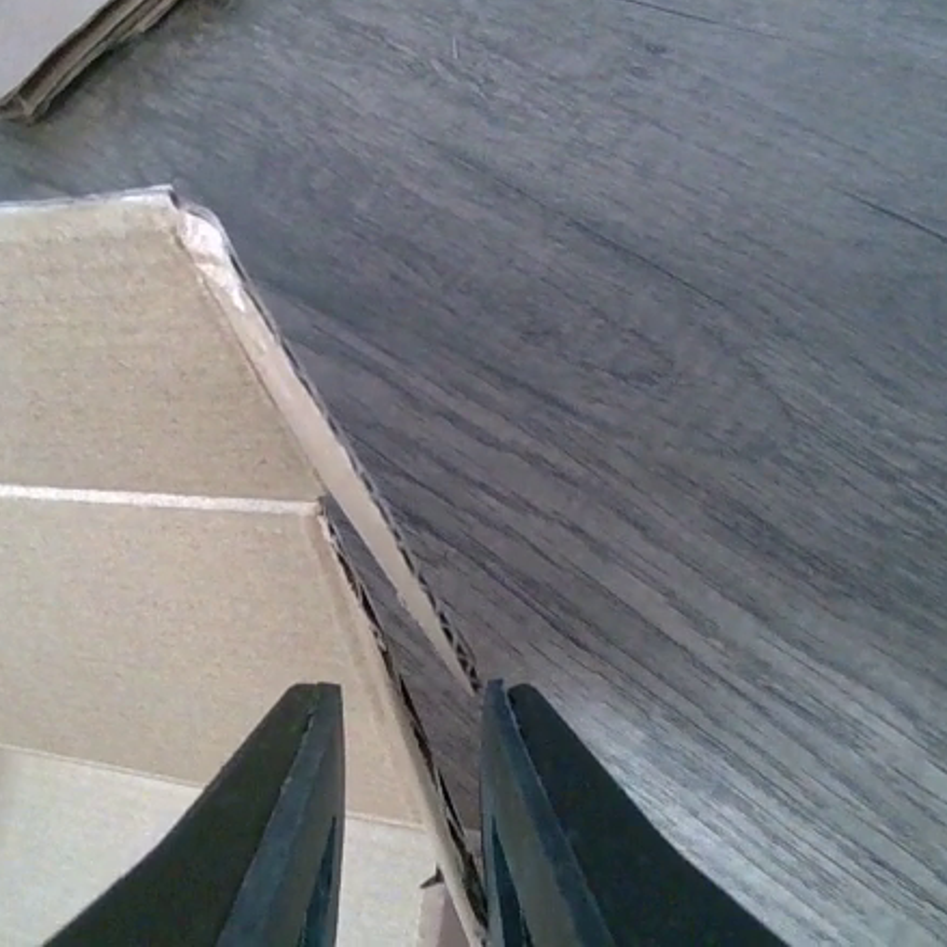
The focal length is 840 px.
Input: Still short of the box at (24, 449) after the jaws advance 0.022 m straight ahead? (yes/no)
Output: yes
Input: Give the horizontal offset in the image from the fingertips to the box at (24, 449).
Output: Roughly 0.055 m to the left.
